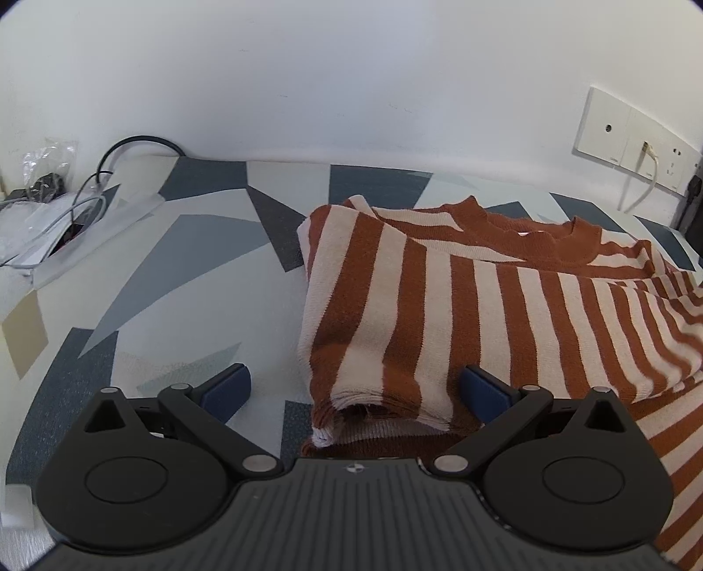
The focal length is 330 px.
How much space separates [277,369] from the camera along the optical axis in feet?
0.53

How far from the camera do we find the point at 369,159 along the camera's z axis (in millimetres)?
348

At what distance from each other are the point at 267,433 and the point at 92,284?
201 millimetres

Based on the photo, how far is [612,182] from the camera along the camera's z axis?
1.106 feet

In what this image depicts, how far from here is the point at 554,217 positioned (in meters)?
0.30

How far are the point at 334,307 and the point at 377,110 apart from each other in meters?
0.26

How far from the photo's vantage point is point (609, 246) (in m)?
0.26

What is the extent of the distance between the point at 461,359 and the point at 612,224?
34.3 cm

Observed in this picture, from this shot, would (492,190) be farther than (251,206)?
Yes

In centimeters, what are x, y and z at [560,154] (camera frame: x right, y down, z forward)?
(25.9, -16.9, 32.4)

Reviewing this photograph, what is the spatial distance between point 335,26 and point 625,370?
0.38 m

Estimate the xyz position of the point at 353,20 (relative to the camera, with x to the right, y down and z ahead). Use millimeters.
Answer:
(-1, -266, 242)

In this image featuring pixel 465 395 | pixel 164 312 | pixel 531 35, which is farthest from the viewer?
pixel 531 35

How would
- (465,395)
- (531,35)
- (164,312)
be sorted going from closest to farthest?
1. (465,395)
2. (164,312)
3. (531,35)

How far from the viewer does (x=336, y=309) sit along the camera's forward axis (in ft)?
0.51

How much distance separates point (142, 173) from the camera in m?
0.31

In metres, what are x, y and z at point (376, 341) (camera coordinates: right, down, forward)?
(0.010, 0.024, 0.148)

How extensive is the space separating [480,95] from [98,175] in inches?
18.69

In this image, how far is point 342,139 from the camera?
333mm

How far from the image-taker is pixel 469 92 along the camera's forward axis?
0.29 metres

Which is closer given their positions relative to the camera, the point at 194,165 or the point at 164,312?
the point at 164,312

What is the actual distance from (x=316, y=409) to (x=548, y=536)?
10.2 cm
